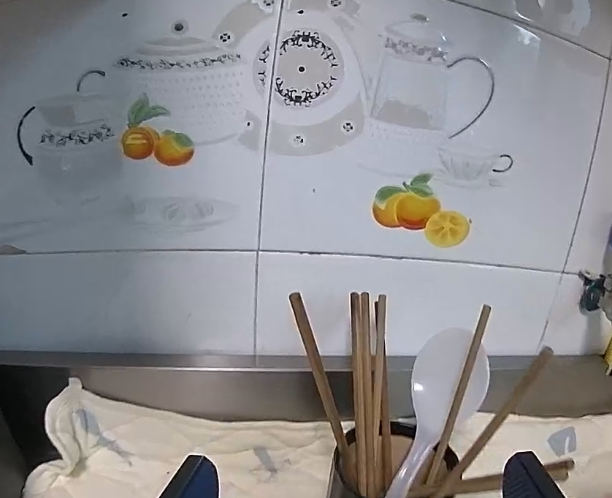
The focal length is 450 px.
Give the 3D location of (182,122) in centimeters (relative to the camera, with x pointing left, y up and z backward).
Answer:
(10.6, 11.0, -36.5)

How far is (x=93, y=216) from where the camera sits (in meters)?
0.381

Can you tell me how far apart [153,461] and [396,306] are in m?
0.303

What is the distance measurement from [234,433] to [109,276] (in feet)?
0.657

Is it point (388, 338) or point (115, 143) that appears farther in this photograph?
point (388, 338)

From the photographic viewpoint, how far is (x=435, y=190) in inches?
15.97

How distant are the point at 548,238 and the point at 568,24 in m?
0.234

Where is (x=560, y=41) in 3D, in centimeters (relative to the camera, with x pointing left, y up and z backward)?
(-23.8, 22.0, -36.2)

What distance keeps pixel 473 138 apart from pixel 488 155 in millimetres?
23

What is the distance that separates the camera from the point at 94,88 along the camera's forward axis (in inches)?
13.55

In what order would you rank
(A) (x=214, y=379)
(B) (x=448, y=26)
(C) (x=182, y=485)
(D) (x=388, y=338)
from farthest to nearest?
(D) (x=388, y=338)
(A) (x=214, y=379)
(B) (x=448, y=26)
(C) (x=182, y=485)

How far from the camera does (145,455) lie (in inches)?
16.36

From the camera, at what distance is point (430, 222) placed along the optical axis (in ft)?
1.365

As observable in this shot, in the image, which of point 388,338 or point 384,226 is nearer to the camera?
point 384,226

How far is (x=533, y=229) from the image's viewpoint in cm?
42.7

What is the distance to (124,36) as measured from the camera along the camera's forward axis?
1.091 feet

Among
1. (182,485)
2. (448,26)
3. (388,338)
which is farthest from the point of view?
(388,338)

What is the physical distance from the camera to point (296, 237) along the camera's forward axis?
409mm

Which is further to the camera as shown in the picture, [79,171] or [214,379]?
[214,379]

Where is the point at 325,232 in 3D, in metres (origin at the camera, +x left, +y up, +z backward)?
(-0.017, 0.015, -0.410)

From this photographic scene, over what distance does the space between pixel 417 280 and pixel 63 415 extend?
14.90 inches

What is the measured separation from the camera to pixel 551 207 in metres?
0.421

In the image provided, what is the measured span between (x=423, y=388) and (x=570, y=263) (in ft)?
0.780
